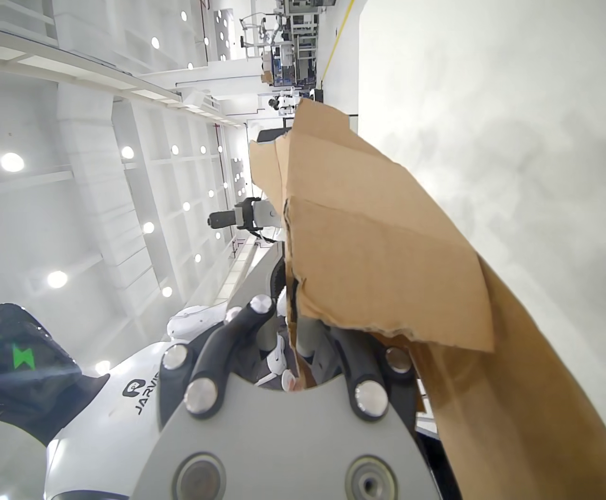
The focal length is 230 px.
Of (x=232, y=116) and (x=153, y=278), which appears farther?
(x=232, y=116)

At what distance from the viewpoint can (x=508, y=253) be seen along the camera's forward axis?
0.187 meters

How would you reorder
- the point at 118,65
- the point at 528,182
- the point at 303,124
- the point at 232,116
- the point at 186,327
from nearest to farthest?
the point at 303,124 < the point at 528,182 < the point at 186,327 < the point at 118,65 < the point at 232,116

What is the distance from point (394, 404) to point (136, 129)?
626.3 centimetres

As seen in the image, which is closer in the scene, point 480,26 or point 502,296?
point 502,296

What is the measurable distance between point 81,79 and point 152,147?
5.955 ft

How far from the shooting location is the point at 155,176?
527.2cm

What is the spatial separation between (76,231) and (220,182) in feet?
14.636

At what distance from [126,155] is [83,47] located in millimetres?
2021

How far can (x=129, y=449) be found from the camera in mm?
285

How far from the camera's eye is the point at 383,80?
41.5 cm

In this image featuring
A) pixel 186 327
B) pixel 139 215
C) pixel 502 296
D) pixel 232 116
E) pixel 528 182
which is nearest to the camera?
pixel 502 296

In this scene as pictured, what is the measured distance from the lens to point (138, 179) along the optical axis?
4949mm

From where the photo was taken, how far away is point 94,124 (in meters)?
4.073

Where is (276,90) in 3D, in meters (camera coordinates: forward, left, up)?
(5.160, 0.447, 3.553)

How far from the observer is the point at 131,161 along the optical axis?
487.8 cm

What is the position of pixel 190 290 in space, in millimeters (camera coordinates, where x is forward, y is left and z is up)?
(6053, 2852, -1319)

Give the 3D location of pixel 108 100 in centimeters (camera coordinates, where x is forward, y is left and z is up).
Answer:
(428.2, 378.3, 287.3)

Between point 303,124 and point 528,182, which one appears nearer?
point 303,124

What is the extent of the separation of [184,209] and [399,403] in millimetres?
6950

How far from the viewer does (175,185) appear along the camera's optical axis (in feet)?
19.378

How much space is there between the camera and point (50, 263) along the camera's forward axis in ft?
11.369

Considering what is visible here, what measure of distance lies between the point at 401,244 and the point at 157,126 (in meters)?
6.849
